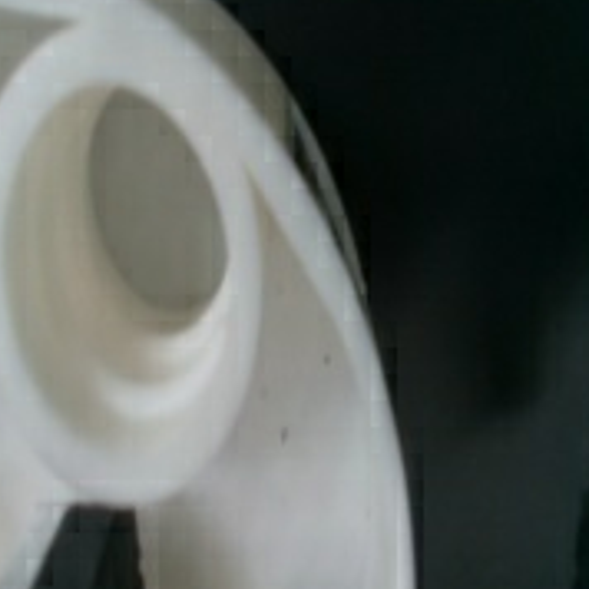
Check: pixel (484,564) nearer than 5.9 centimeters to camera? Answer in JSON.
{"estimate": false}

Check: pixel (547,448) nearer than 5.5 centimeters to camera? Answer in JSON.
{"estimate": false}

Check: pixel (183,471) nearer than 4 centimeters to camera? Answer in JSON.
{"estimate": false}

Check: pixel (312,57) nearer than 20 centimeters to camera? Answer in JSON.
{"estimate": true}

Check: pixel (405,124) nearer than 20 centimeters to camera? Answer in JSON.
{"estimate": true}

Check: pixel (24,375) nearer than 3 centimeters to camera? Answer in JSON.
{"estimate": false}

